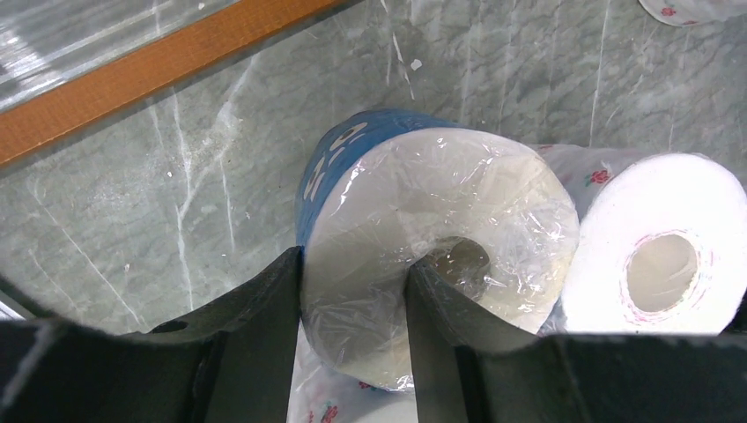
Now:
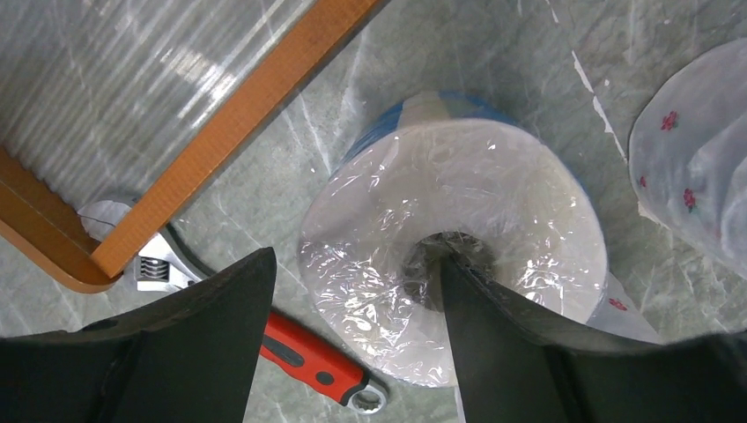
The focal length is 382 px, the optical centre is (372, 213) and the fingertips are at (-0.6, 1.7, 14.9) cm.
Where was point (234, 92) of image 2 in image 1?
[100, 67]
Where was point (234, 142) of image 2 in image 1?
[83, 119]
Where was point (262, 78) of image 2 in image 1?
[139, 63]
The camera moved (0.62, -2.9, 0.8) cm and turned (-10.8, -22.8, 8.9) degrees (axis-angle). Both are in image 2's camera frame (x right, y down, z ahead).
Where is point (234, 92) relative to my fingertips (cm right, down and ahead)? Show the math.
Same point in image 1: (100, 67)
Lens distortion: small
Without the rotation = (100, 67) rotated by (10.8, 22.8, -8.9) degrees = (254, 43)
Parallax in y = 43 - 92 = -49 px
Pixels from centre = 43 - 213 = -170 px
Depth = (focal length × move down - pixels from centre × move ahead) / parallax = (382 × (-2.9) - (-170) × 0.8) / (-49) = (-1107.8 - (-136)) / (-49) = -971.8 / (-49) = 19.8 cm
Right of the camera = (x - centre x) × depth / focal length = (234 - 372) × 19.8 / 382 = -7.2 cm
Down from the camera = (y - centre y) × depth / focal length = (92 - 213) × 19.8 / 382 = -6.3 cm
Offset = (right, down, depth) - fingertips = (-7.2, -6.3, 19.8) - (-0.6, 1.7, 14.9) = (-6.6, -8.0, 4.9) cm
Is that point where the fingertips would close? no
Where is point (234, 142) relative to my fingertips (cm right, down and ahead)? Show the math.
Same point in image 1: (83, 119)
Lens distortion: small
Without the rotation = (83, 119) rotated by (10.8, 22.8, -8.9) degrees = (253, 94)
Parallax in y = 94 - 142 = -48 px
Pixels from centre = 94 - 213 = -119 px
Depth = (focal length × move down - pixels from centre × move ahead) / parallax = (382 × (-2.9) - (-119) × 0.8) / (-48) = (-1107.8 - (-95.2)) / (-48) = -1012.6 / (-48) = 21.1 cm
Right of the camera = (x - centre x) × depth / focal length = (234 - 372) × 21.1 / 382 = -7.6 cm
Down from the camera = (y - centre y) × depth / focal length = (142 - 213) × 21.1 / 382 = -3.9 cm
Offset = (right, down, depth) - fingertips = (-7.6, -3.9, 21.1) - (-0.6, 1.7, 14.9) = (-7.0, -5.6, 6.2) cm
Is that point where the fingertips would close? no
